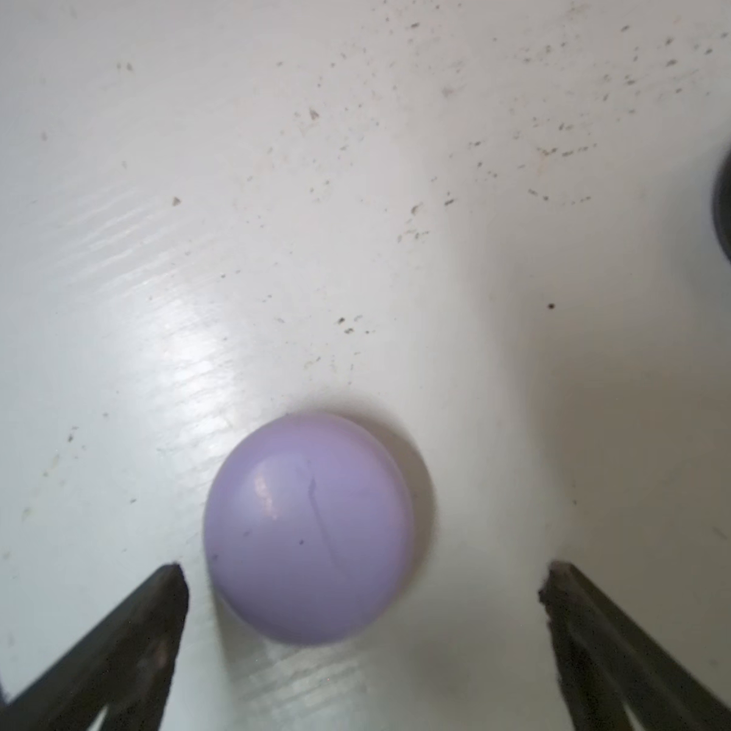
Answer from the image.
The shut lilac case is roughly 47 millimetres across.
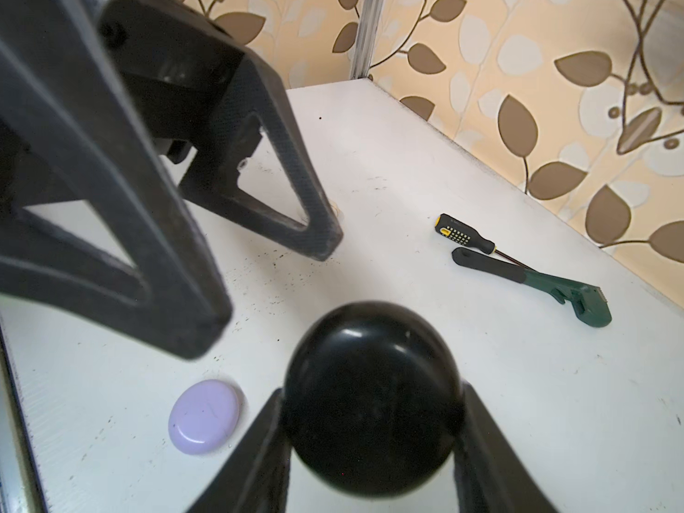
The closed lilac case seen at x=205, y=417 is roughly 50 millimetres across.
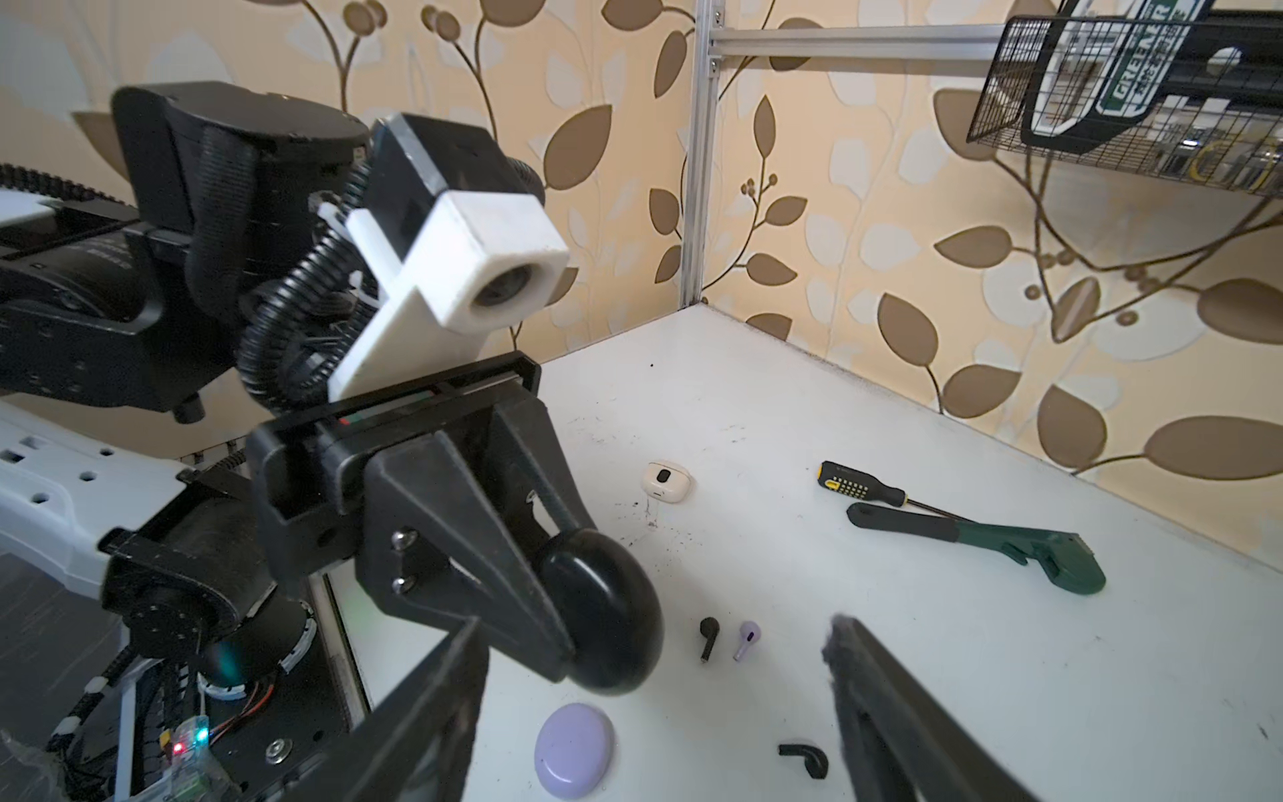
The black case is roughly 28 millimetres across.
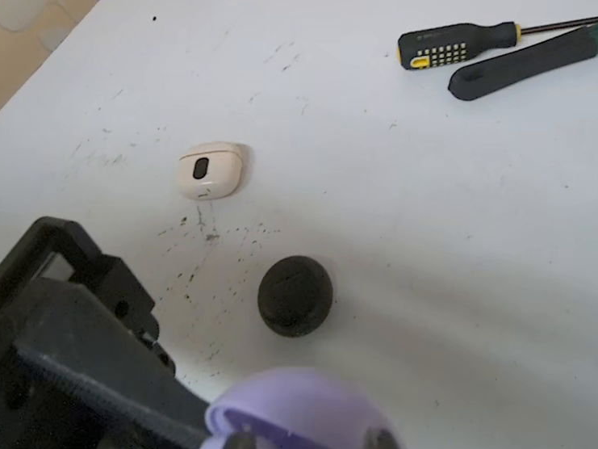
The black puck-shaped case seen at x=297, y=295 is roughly 48 millimetres across.
